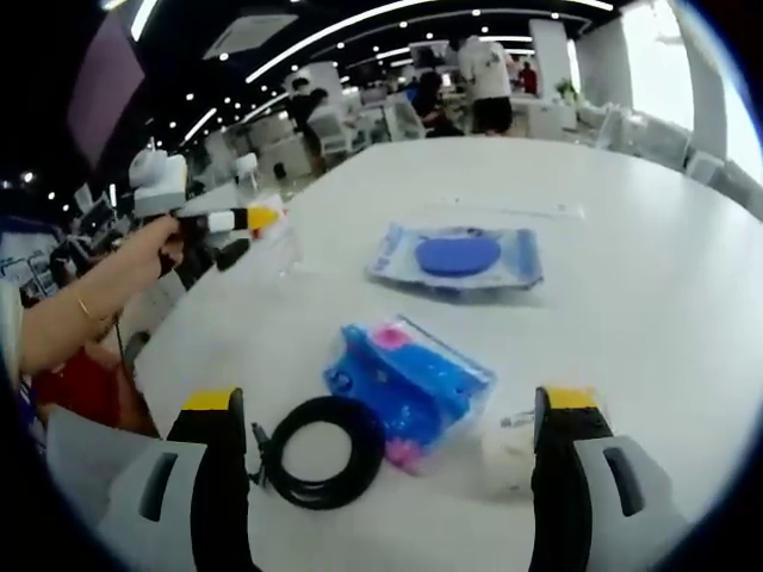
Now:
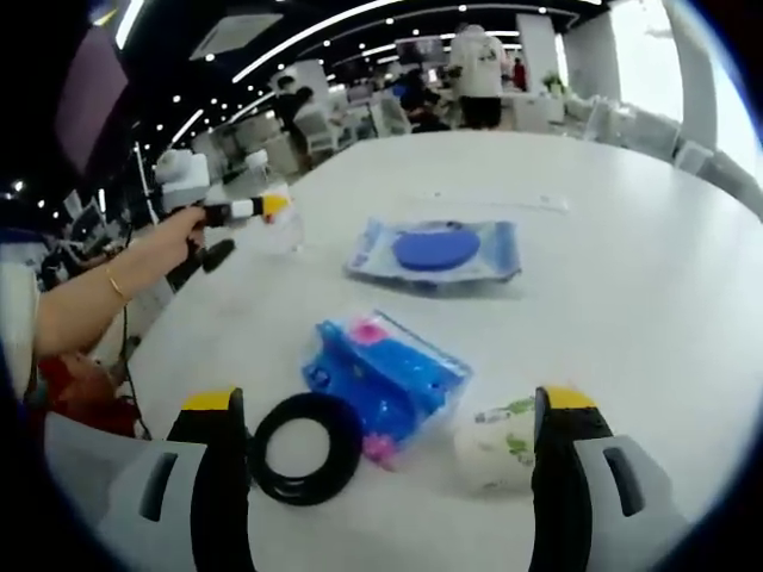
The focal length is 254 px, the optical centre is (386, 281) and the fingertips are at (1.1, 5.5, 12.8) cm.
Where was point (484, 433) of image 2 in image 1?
[510, 438]
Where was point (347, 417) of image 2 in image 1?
[367, 421]
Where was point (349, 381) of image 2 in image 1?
[372, 385]
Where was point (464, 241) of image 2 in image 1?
[485, 247]
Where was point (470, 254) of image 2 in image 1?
[492, 261]
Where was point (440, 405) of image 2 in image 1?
[466, 411]
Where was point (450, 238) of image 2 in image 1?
[471, 245]
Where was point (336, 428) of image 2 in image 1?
[357, 432]
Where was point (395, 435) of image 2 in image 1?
[419, 440]
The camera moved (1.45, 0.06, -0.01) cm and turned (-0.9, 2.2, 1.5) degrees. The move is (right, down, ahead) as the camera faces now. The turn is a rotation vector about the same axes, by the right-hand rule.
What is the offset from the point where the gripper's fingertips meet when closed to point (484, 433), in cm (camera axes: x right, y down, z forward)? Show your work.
In image 1: (510, 438)
Lens distortion: too large to triangulate
Estimated depth ≈ 11.6 cm
Right of the camera ≈ 5.5 cm
Down from the camera ≈ 8.6 cm
Offset = (right, down, depth) - fingertips = (5.5, 8.6, 11.6) - (1.1, 5.5, 12.8) = (4.4, 3.1, -1.2) cm
Would closing now pinch that exact spot? no
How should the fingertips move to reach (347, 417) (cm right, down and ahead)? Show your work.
In image 1: (367, 421)
Lens distortion: too large to triangulate
Estimated depth ≈ 18.2 cm
Right of the camera ≈ -3.2 cm
Down from the camera ≈ 11.0 cm
Offset = (right, down, depth) - fingertips = (-3.2, 11.0, 18.2) - (1.1, 5.5, 12.8) = (-4.3, 5.5, 5.4) cm
Would closing now pinch that exact spot? no
